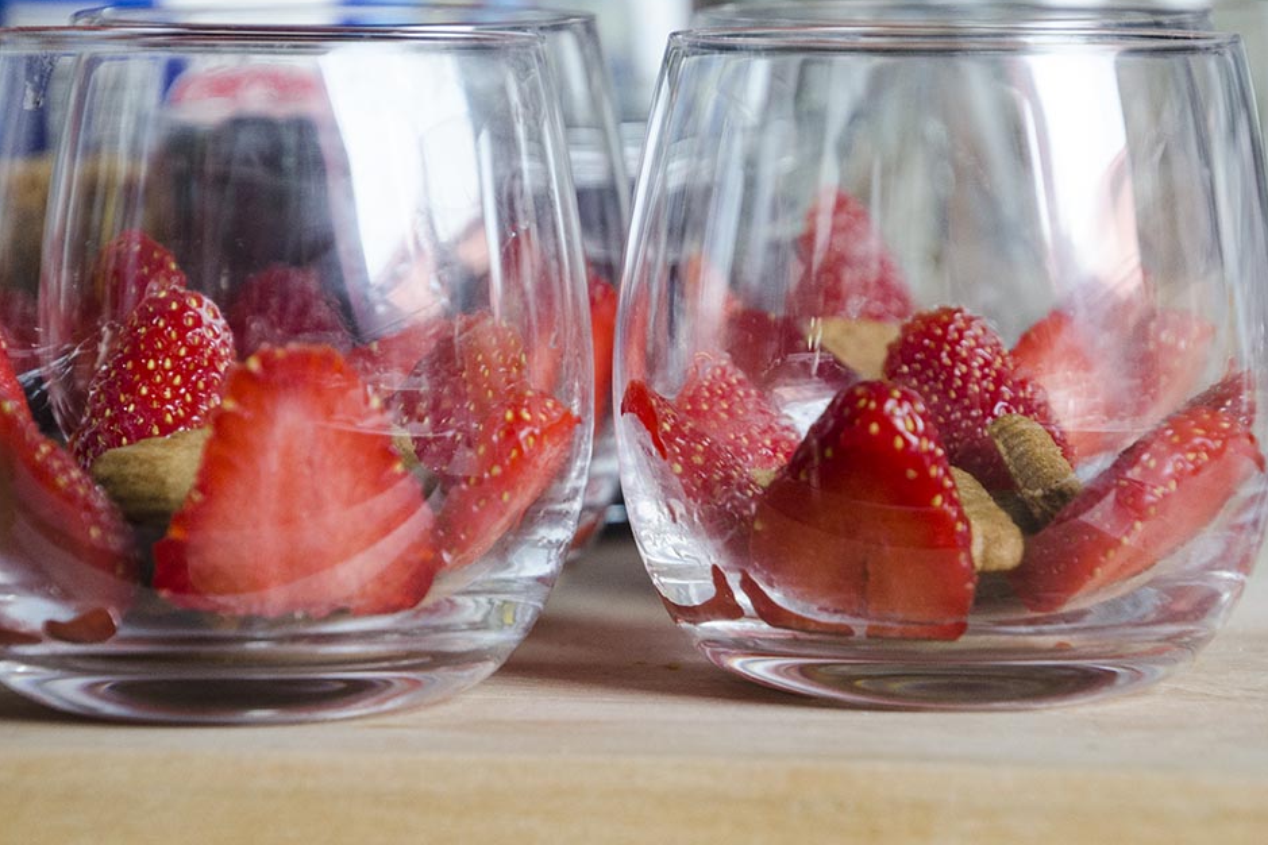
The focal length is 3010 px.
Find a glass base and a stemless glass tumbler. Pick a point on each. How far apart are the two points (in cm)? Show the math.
Glass base: pixel (236, 690), depth ≈ 38.6 cm
Stemless glass tumbler: pixel (242, 363), depth ≈ 37.5 cm
Difference in the image plane ≈ 4.2 cm
Depth difference = 38.6 - 37.5 = 1.1 cm
Total distance = sqrt(difference in the image plane^2 + depth difference^2) = sqrt(4.2^2 + 1.1^2) = 4.3 cm
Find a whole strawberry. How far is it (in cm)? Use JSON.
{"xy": [966, 386], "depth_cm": 39.1}
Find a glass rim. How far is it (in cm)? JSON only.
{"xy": [235, 39], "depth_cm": 38.1}
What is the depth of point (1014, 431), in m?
0.39
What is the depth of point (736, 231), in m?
0.41
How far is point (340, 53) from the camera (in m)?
0.39
